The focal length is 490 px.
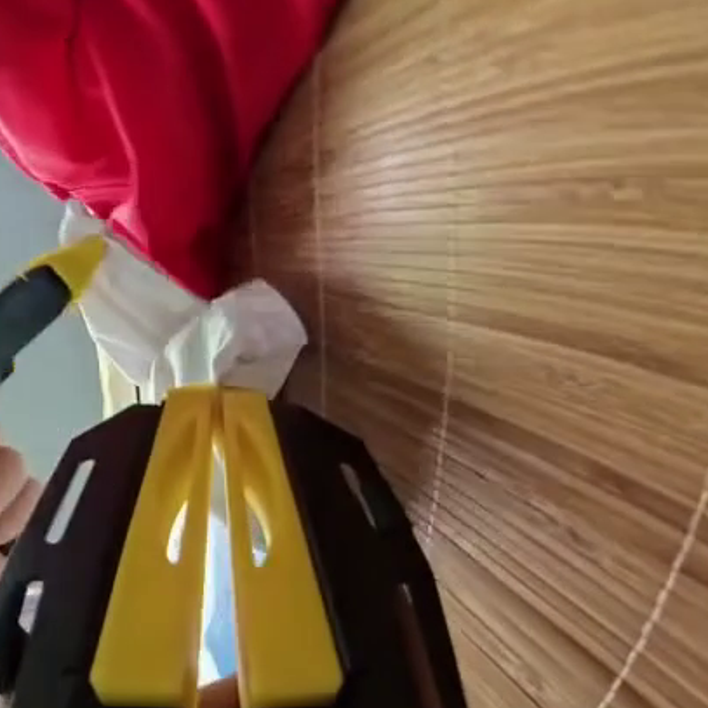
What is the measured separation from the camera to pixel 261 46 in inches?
8.65

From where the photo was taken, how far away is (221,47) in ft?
0.731

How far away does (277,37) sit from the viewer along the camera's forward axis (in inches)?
8.48

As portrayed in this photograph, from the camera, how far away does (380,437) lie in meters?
0.212

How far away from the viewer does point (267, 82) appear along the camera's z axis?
0.239 meters

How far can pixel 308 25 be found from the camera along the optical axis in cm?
20.6
